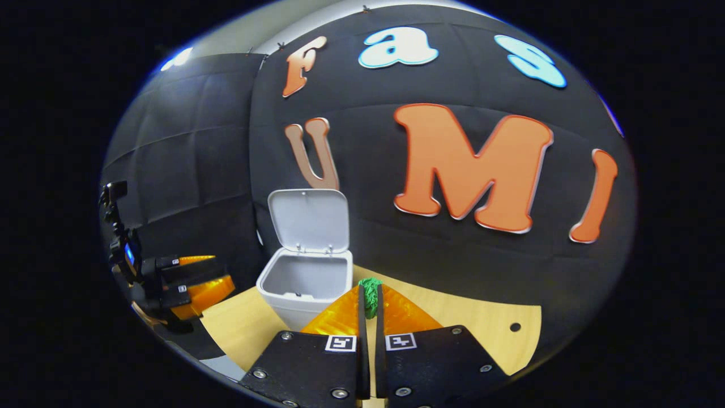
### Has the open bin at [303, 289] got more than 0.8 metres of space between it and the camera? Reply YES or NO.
NO

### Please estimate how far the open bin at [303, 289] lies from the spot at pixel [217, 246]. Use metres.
About 0.528 metres apart.

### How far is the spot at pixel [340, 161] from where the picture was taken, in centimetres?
About 53.7 centimetres.

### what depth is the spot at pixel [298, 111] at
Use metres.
Somewhere near 0.510 metres.

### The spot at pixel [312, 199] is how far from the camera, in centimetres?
It's about 38.9 centimetres away.

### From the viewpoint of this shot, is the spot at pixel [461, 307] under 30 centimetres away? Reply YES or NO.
NO

